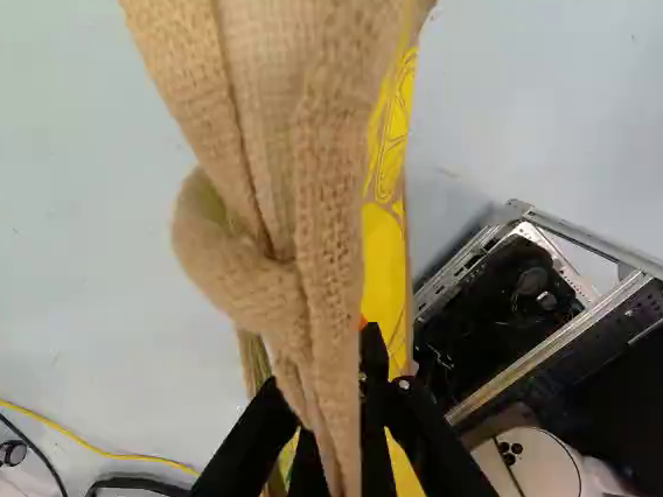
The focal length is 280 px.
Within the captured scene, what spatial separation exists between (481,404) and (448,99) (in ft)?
1.54

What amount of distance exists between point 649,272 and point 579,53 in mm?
408

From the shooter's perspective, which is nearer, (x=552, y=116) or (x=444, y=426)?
(x=444, y=426)

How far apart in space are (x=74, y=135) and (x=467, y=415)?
72.3cm

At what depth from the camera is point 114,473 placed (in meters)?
0.83

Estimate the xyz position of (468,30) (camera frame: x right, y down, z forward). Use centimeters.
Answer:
(21.3, -33.7, 44.4)

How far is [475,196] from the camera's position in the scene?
1.802 feet

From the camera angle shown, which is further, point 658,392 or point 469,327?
point 469,327

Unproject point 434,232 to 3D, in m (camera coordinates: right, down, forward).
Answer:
(0.214, -0.032, 0.575)

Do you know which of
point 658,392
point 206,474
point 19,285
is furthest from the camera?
point 19,285

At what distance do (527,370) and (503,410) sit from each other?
5.9 centimetres

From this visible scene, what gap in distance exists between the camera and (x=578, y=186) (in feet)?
1.81

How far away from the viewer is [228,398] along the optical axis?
2.379 feet

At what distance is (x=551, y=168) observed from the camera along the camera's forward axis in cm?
53.5

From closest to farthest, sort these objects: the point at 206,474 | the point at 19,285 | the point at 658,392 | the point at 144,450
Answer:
1. the point at 206,474
2. the point at 658,392
3. the point at 19,285
4. the point at 144,450

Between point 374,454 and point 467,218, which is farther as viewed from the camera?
point 467,218

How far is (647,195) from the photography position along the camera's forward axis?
567 mm

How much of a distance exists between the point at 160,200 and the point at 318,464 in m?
0.55

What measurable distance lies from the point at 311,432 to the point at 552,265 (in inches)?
21.58

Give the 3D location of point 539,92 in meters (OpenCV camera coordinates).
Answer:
(0.359, -0.268, 0.483)

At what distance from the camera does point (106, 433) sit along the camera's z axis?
2.471ft

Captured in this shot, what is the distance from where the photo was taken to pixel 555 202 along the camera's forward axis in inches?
22.15

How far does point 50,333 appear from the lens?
61.4 centimetres
